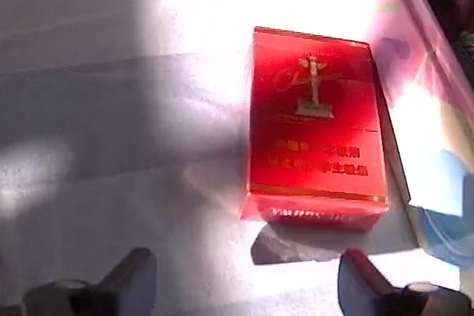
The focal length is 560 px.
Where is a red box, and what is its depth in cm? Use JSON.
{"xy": [317, 164], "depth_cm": 21.3}
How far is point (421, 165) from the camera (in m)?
0.220
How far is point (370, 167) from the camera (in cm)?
21.7
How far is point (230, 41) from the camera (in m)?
0.274
